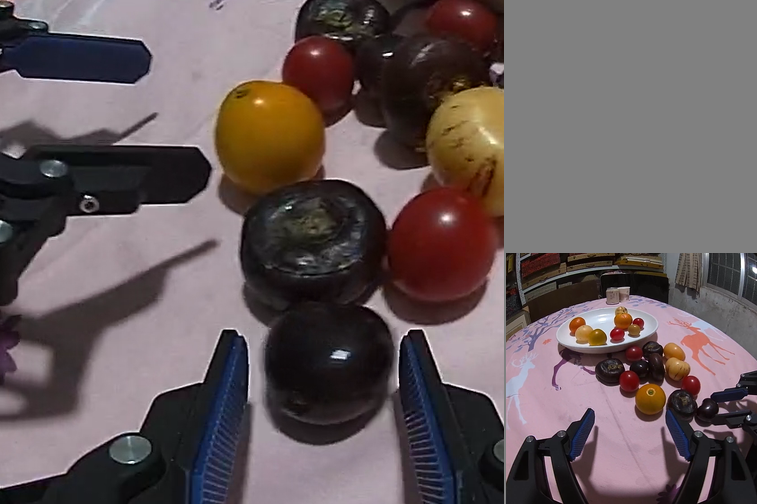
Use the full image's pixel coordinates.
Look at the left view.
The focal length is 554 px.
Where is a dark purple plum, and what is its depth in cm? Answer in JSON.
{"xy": [329, 361], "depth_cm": 12.1}
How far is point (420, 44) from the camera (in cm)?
17.8
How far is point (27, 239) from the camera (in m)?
0.11
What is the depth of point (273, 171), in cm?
17.1
